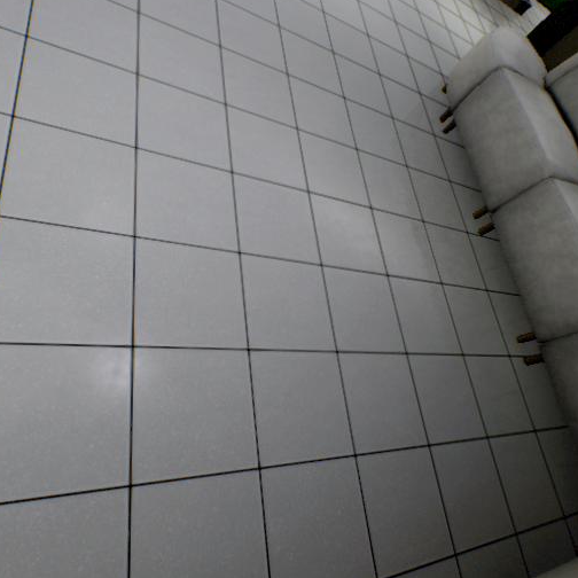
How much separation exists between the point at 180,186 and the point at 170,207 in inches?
5.7

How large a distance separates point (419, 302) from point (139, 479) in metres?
1.89

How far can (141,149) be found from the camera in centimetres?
180

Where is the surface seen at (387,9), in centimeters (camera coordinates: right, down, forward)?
(98, -285, 408)

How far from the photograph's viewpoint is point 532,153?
2.83m

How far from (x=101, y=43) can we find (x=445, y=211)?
8.34 ft

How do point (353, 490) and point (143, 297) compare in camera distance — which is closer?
point (143, 297)

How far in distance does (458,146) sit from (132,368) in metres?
3.51

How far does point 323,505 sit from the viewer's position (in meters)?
1.52

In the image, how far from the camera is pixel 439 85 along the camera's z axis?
397cm

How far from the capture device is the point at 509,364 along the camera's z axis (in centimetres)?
263

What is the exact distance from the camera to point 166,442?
131 centimetres

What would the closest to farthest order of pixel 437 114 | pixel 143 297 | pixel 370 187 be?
pixel 143 297 < pixel 370 187 < pixel 437 114

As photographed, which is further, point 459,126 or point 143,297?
point 459,126

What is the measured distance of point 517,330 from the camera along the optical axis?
2852 millimetres

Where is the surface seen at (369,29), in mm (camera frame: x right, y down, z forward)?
(733, -2407, 3678)

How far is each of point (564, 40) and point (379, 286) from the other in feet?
10.5

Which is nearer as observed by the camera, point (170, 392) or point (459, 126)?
point (170, 392)

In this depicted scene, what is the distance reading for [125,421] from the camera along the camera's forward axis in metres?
1.26

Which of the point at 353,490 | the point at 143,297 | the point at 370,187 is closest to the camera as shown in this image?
the point at 143,297

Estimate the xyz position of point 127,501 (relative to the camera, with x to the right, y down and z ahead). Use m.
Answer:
(-0.55, 0.73, 1.16)

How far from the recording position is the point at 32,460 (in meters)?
1.08

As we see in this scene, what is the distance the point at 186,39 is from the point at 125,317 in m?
1.84
